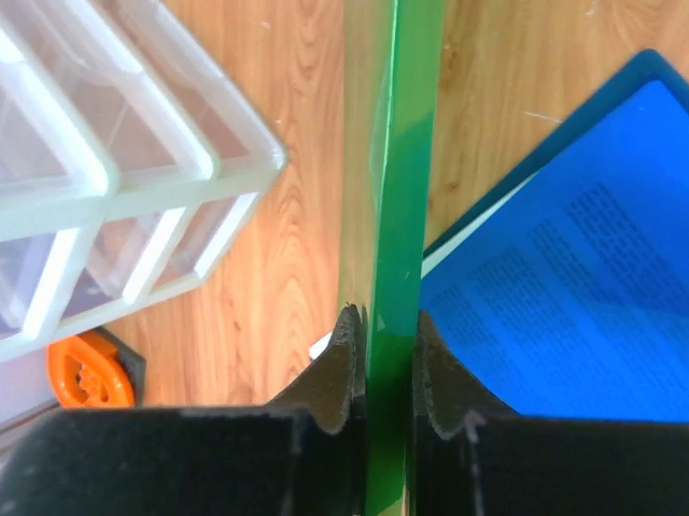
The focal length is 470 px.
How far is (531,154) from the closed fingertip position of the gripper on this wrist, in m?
0.158

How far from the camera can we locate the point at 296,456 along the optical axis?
0.033m

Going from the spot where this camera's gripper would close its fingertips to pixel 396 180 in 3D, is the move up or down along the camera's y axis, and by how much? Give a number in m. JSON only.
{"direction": "up", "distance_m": 0.034}

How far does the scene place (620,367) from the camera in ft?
0.825

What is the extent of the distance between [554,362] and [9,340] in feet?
1.069

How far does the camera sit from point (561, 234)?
25.2 cm

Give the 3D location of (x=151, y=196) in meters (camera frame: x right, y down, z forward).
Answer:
(-0.104, -0.034, 0.265)

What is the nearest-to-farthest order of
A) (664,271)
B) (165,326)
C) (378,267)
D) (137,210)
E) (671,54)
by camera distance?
(378,267) < (671,54) < (664,271) < (137,210) < (165,326)

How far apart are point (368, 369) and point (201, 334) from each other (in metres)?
0.392

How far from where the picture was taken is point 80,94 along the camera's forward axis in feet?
0.864

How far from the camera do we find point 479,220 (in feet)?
0.912

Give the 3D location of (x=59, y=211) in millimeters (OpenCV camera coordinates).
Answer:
(-130, -21, 227)

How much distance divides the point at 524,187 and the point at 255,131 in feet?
0.631

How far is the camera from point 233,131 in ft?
1.070

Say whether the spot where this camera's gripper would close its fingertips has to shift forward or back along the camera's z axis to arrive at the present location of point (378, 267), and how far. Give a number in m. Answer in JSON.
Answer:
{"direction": "back", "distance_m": 0.055}

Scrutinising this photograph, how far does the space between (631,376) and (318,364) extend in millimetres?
235

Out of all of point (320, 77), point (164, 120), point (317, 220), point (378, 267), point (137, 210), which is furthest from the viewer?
point (317, 220)

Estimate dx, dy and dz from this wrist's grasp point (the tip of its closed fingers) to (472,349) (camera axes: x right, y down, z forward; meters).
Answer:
(0.070, 0.043, 0.154)

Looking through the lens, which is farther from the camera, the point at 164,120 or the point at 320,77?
the point at 320,77

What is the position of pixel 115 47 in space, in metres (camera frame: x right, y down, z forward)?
(-0.140, -0.130, 0.302)

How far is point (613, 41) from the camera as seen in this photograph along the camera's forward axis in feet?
0.715

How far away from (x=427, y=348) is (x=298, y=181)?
261mm

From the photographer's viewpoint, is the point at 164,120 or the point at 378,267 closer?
the point at 378,267

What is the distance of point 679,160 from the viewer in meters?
0.211

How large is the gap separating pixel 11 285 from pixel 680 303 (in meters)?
0.347

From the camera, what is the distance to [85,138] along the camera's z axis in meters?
0.242

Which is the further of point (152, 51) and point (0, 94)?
point (152, 51)
